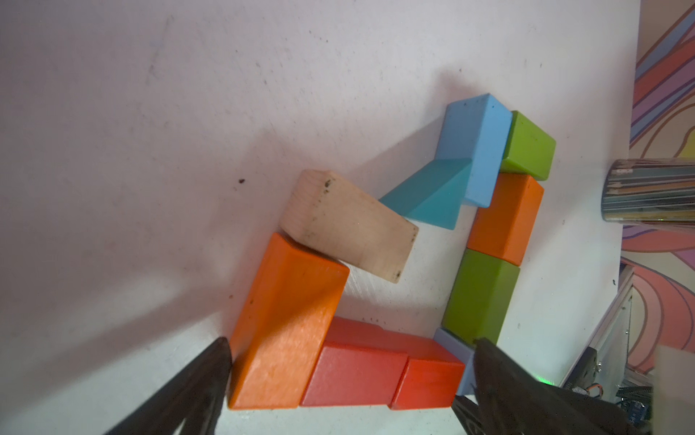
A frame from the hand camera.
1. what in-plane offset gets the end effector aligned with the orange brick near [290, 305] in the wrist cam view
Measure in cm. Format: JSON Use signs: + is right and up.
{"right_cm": -2.3, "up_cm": 1.6}
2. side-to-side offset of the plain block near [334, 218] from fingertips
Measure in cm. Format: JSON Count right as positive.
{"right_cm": -0.6}
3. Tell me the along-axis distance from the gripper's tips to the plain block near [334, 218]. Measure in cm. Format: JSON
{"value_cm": 2.5}
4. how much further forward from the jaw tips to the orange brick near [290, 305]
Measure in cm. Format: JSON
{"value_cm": 0.7}
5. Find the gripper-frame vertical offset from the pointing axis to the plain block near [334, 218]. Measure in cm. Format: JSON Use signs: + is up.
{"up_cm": 4.2}
